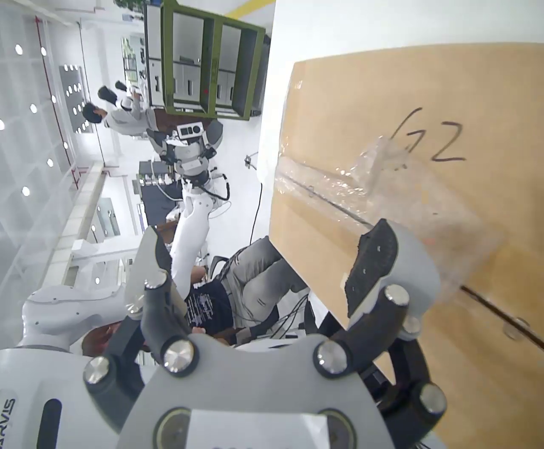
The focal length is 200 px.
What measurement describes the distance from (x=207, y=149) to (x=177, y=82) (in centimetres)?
149.9

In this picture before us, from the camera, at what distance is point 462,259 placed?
0.106m

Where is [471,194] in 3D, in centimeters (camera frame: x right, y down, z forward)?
(11.0, -1.3, 9.9)

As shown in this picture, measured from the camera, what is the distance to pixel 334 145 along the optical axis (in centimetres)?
17.5

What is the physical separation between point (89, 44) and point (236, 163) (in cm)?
535.6

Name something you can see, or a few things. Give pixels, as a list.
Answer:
- clear tape (335,187)

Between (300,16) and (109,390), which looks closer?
(109,390)

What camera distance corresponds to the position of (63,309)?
0.391 m

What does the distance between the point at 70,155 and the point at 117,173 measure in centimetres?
129.3

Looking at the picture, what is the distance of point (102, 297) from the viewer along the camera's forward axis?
0.444 m

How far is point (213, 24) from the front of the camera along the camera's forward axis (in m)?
1.175

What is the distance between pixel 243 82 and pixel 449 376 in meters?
1.757

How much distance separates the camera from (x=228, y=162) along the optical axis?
2.616 meters

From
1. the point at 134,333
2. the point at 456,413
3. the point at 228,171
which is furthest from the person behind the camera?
the point at 228,171

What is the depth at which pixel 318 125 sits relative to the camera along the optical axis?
188mm

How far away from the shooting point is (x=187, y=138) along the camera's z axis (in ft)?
1.604

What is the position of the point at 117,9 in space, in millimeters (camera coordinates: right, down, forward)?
(-3263, -4647, 3992)
